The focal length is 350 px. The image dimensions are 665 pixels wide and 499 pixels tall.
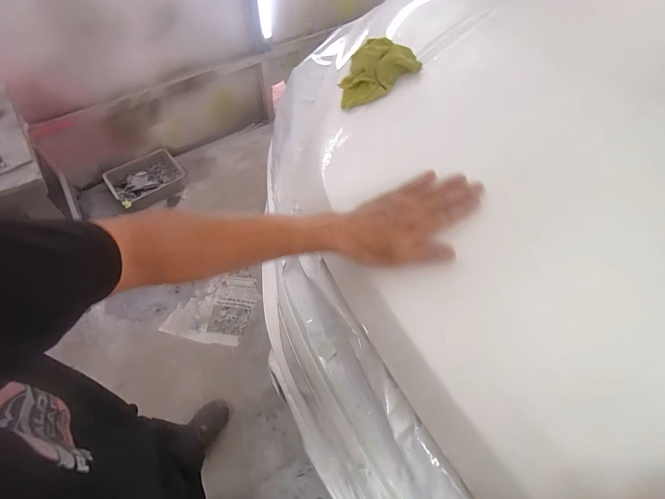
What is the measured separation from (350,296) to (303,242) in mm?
113

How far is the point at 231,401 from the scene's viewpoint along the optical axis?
143.1 centimetres

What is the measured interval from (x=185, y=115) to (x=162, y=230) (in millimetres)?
1988

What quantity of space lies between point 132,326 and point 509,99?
1.66 metres

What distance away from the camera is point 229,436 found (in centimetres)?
138.4

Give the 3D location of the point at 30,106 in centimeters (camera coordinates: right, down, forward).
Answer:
(-132.9, -63.1, 154.7)

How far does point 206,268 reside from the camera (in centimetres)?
40.6

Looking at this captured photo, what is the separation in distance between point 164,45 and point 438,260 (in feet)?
5.99

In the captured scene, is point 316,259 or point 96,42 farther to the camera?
point 96,42

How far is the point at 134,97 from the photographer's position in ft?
5.63

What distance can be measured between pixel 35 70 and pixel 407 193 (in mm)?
1796

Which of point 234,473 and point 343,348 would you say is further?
point 234,473

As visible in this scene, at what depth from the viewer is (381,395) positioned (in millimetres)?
442

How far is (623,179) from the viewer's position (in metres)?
0.68

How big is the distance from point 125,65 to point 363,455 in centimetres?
188.1

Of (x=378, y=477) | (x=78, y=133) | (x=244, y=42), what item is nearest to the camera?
(x=378, y=477)

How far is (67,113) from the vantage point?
1630 mm

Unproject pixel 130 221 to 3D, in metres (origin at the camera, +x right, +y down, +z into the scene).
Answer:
(-0.210, -0.029, 0.365)

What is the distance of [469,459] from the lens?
368 mm

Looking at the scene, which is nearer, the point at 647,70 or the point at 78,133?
the point at 647,70

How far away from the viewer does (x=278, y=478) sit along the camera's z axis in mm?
1291

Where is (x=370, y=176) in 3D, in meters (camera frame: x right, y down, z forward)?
(0.074, -0.142, 0.687)

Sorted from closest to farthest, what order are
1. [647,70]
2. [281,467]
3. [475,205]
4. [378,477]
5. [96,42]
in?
[475,205]
[378,477]
[647,70]
[281,467]
[96,42]
